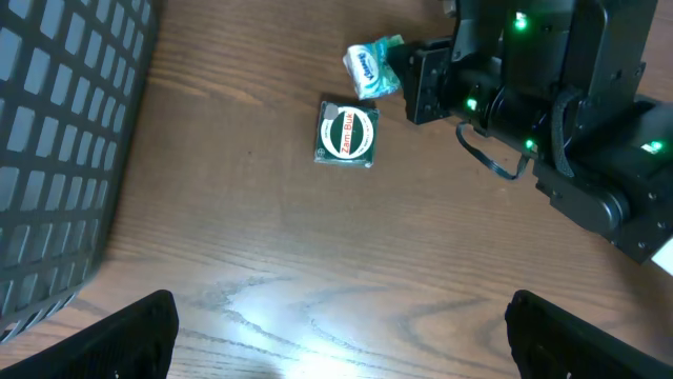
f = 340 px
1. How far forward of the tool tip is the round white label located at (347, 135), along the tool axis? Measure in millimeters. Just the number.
281
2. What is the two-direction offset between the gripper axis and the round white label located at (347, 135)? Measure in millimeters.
right: 8, down: 35
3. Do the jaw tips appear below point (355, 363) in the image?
no
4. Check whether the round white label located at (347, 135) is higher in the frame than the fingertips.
yes
